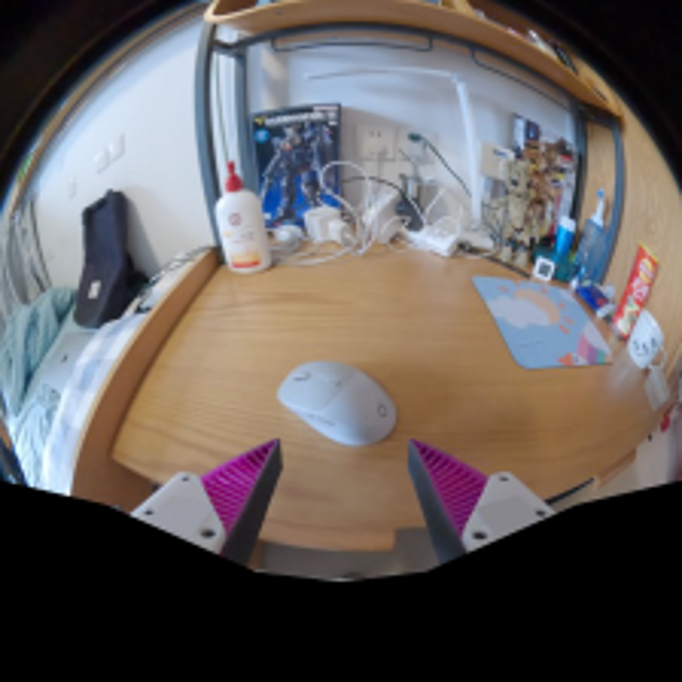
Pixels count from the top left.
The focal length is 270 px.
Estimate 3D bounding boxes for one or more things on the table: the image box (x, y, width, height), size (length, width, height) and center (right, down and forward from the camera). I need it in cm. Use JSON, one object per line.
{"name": "white computer mouse", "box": [277, 362, 119, 83], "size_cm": [10.3, 6.2, 3.4], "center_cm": [-0.4, 5.5, 23.3]}

